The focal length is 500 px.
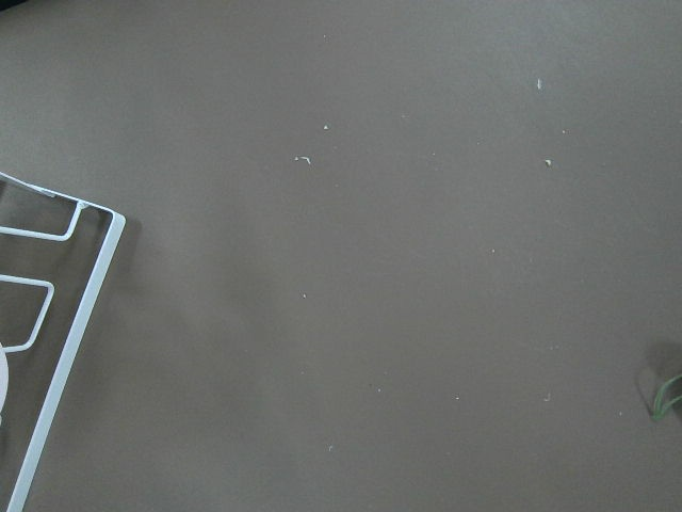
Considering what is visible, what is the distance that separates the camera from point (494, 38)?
0.340 meters

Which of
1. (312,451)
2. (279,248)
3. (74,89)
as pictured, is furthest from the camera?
(74,89)

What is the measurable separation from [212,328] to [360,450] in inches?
4.72

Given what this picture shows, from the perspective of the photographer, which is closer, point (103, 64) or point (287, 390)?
point (287, 390)

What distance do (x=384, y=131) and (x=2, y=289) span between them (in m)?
0.274

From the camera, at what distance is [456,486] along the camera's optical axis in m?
0.296

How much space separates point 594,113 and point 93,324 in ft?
1.172

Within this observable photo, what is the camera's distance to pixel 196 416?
1.014 ft

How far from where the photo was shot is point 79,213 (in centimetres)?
32.5

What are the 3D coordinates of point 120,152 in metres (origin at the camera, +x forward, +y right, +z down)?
(0.339, -0.151, -0.073)

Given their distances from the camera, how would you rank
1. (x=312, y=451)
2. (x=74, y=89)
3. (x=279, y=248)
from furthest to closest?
(x=74, y=89) → (x=279, y=248) → (x=312, y=451)

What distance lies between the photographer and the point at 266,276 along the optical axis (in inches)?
12.64

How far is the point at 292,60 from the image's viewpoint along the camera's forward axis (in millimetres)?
344

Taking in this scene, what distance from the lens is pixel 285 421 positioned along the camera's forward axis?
306 millimetres

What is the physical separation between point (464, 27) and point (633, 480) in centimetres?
30.9

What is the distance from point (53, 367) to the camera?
0.317 metres

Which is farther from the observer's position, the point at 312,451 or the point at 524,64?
the point at 524,64

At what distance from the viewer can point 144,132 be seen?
341mm

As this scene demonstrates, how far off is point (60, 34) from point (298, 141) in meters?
0.194

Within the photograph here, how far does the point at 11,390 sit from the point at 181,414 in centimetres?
11.3

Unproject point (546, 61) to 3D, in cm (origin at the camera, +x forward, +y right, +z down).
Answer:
(33.6, 13.9, -13.4)

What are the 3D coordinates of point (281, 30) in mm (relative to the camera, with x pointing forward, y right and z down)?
(348, -42, -160)
